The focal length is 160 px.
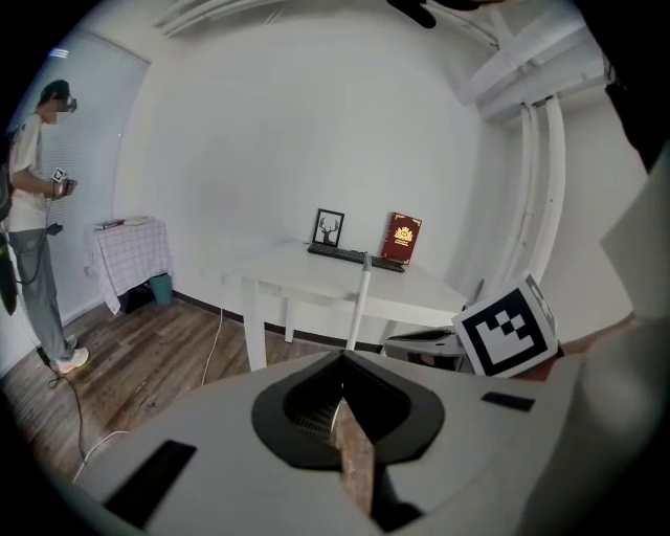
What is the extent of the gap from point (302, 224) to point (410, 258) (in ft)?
2.199

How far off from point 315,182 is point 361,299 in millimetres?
744

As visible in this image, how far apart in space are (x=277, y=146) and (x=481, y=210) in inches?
53.04

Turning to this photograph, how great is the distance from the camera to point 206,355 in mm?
759

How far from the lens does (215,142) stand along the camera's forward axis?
717 mm

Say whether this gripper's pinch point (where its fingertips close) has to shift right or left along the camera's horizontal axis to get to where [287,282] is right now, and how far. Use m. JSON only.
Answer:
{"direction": "left", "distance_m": 0.131}

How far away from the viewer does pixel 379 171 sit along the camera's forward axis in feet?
2.561

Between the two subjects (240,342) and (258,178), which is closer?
(258,178)

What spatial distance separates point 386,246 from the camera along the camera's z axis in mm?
877

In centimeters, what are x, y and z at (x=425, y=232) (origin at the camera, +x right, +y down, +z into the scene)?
(53.1, -22.8, 87.9)

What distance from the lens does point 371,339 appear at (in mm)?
1126

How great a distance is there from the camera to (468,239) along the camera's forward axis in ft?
2.866

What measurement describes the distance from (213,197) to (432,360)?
4.286ft

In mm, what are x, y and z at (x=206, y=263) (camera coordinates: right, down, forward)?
(-988, -52, 985)

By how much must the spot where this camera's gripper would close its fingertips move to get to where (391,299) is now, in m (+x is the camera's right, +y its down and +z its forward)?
(0.124, 0.021, 0.272)

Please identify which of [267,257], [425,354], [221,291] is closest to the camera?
[425,354]

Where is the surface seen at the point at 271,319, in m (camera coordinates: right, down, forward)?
(-0.496, 0.370, 1.093)

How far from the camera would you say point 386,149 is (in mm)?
736

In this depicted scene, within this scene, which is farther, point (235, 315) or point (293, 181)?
point (235, 315)

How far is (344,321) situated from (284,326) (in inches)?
17.87

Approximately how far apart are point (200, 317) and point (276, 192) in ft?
3.798

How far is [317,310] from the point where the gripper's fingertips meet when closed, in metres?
0.969

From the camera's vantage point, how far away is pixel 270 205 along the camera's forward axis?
2.810 ft

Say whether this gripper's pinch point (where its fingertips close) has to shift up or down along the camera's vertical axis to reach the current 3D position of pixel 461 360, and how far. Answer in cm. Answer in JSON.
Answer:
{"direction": "down", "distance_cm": 2.4}

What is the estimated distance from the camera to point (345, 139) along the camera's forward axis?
28.70 inches

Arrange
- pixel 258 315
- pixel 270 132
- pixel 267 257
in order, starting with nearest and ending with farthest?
pixel 258 315, pixel 267 257, pixel 270 132

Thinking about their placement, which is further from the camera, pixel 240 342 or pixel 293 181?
pixel 240 342
